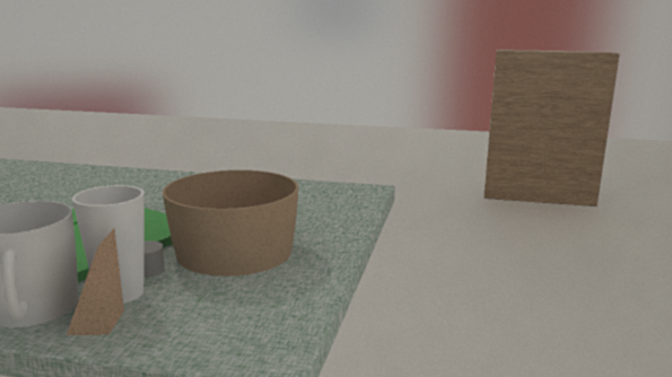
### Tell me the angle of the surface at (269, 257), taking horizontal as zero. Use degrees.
81

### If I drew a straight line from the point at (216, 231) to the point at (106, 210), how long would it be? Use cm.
12.4

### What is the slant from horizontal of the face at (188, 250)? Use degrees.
82

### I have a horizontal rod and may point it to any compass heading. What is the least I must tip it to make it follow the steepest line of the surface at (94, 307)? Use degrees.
90

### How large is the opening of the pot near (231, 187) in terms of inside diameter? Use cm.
15.5

